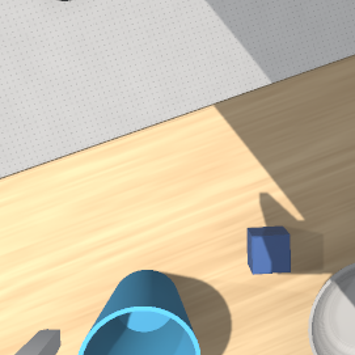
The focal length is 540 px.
Question: Need depth of the cup at pixel (139, 353) from the camera.
Answer: 44.2 centimetres

Question: Does the block at pixel (268, 250) sit beyond the 60 centimetres mark from the camera? Yes or no?
Answer: no

Question: How far would I have to move to get from the cup at pixel (139, 353) to the block at pixel (268, 250) in a straight line?
Answer: 12.7 centimetres

